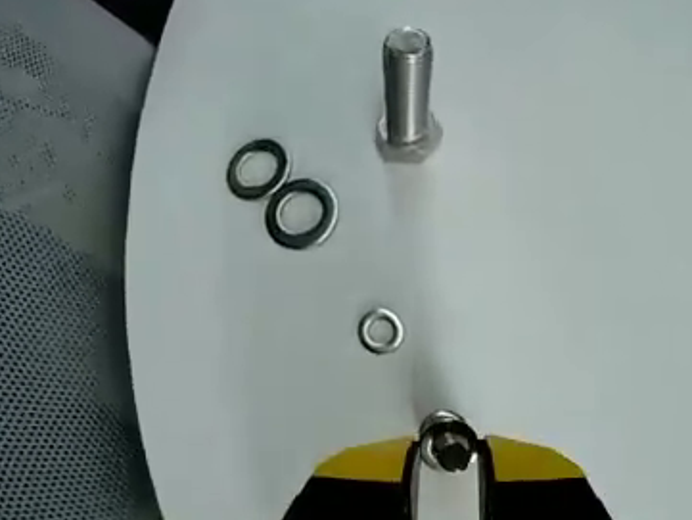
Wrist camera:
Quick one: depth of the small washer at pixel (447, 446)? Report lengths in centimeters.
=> 11.7 cm
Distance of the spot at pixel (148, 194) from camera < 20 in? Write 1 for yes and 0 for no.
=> 1
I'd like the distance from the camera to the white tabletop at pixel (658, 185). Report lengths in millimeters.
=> 173 mm
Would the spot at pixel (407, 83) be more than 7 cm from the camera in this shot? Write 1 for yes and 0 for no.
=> 1
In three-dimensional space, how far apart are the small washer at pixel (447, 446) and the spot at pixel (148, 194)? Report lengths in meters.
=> 0.203 m
